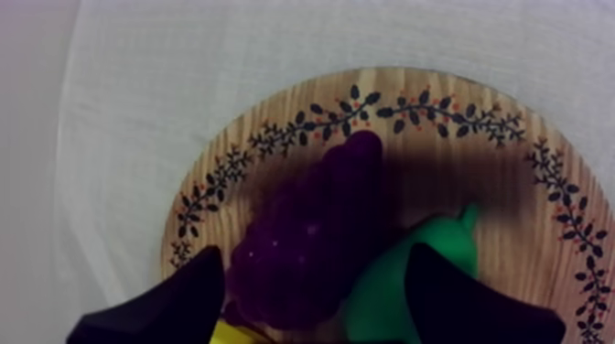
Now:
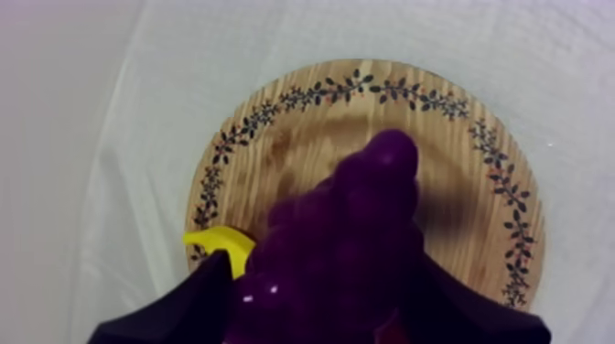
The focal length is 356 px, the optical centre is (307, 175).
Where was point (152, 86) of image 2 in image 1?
[97, 138]
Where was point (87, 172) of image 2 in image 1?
[51, 245]
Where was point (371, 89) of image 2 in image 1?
[379, 113]
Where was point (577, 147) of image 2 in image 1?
out of view
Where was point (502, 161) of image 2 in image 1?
[572, 195]
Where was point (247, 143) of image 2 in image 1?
[217, 207]
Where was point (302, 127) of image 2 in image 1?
[287, 179]
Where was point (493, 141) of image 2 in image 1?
[559, 169]
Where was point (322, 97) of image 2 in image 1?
[309, 133]
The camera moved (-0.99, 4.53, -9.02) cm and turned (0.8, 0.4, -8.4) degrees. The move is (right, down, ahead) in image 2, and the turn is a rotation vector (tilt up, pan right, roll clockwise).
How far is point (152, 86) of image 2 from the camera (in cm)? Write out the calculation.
Same point in image 1: (97, 138)
Lens distortion: too large to triangulate
Estimated depth ≈ 37.4 cm
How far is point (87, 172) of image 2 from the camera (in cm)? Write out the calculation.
Same point in image 1: (51, 245)
Lens distortion: too large to triangulate
Estimated depth ≈ 41.0 cm
